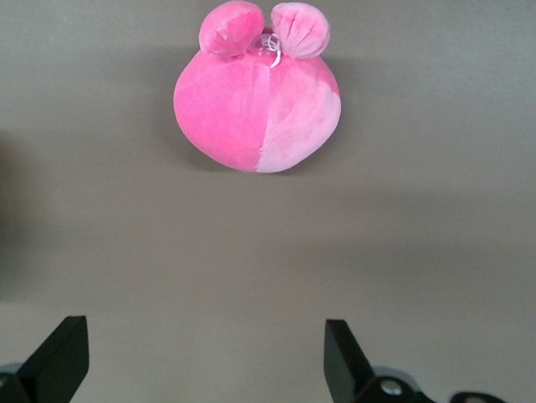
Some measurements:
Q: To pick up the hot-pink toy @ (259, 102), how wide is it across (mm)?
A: 173 millimeters
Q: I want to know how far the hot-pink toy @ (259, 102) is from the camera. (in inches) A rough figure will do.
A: 15 inches
